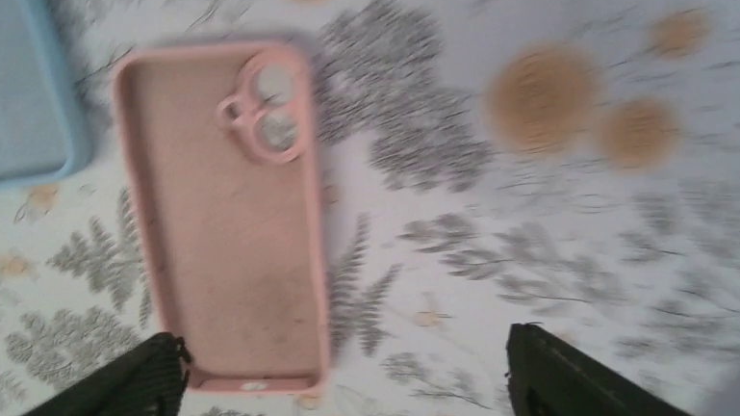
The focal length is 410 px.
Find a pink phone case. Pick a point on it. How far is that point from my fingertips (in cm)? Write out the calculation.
Where the fingertips would meet: at (348, 352), depth ≈ 9.5 cm
Pink phone case: at (223, 191), depth ≈ 17.6 cm
Forward = object depth - fingertip depth = 17.6 - 9.5 = 8.1 cm
Right of the fingertips ≈ -5.2 cm
Down from the fingertips ≈ -4.0 cm
Total distance = √(forward² + right² + down²) = √(8.1² + (-5.2)² + (-4.0)²) = 10.4 cm
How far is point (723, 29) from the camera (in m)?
0.15
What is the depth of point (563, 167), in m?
0.17
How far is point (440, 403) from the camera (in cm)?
20.3
